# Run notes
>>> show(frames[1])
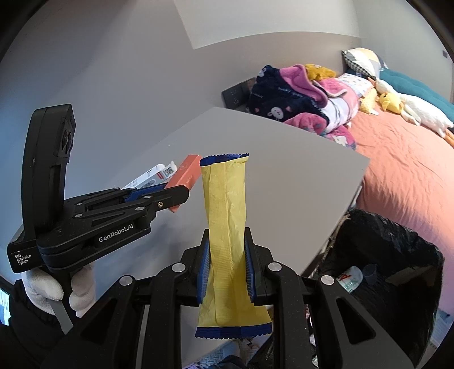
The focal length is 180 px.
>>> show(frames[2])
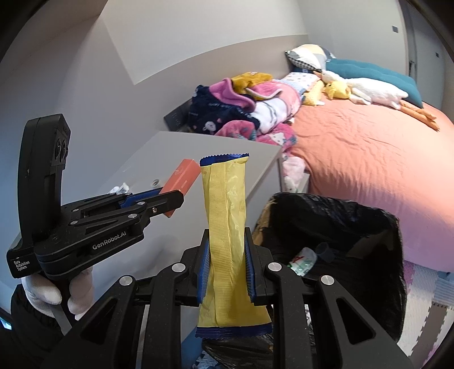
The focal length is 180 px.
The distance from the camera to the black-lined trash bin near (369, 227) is 11.4 inches.
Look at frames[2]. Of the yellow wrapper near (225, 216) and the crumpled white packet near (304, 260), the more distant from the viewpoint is the crumpled white packet.
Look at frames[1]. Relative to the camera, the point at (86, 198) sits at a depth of 5.3 inches.
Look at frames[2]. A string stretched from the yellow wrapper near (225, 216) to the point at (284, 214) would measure 12.7 inches.
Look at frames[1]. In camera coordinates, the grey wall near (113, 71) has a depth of 11.5 inches.
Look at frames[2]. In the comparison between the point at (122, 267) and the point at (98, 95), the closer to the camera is the point at (122, 267).
